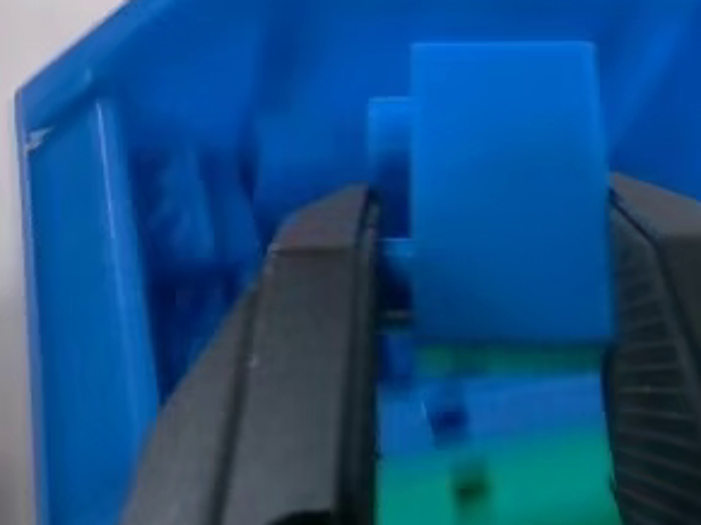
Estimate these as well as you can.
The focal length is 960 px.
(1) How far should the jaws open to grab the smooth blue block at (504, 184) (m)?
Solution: Roughly 0.018 m
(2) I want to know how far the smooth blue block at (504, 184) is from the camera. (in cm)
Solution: Roughly 8.8 cm
